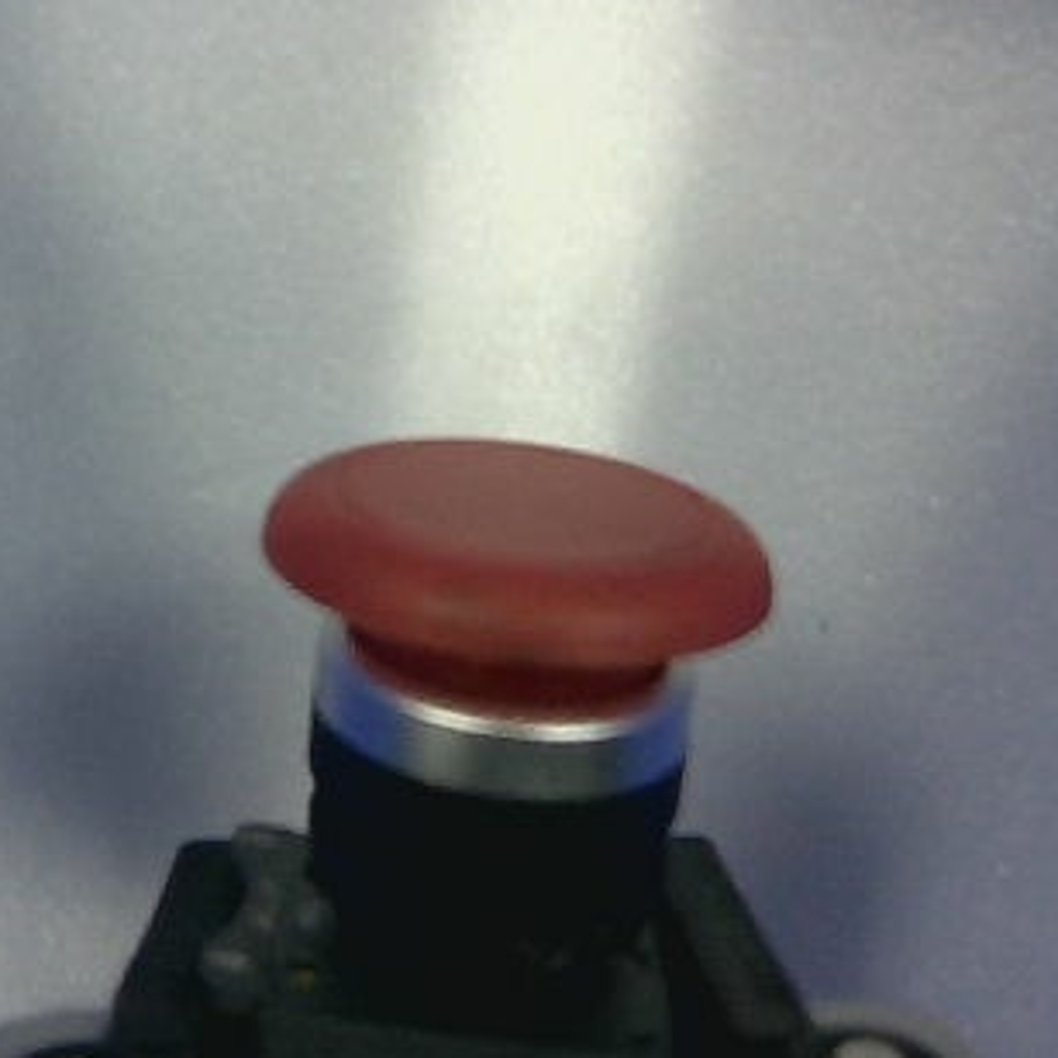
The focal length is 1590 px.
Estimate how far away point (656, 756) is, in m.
0.128
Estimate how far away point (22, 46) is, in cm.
16.8
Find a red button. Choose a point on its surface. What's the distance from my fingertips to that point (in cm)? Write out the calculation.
Where the fingertips would meet: pixel (442, 946), depth ≈ 16.0 cm
Red button: pixel (501, 573), depth ≈ 12.8 cm
Forward = object depth − fingertip depth = 12.8 − 16.0 = -3.2 cm
Right of the fingertips ≈ 0.3 cm
Down from the fingertips ≈ -4.2 cm
Total distance = √(forward² + right² + down²) = √((-3.2)² + 0.3² + (-4.2)²) = 5.3 cm
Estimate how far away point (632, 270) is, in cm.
17.0
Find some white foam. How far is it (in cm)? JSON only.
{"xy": [194, 118], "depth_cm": 16.9}
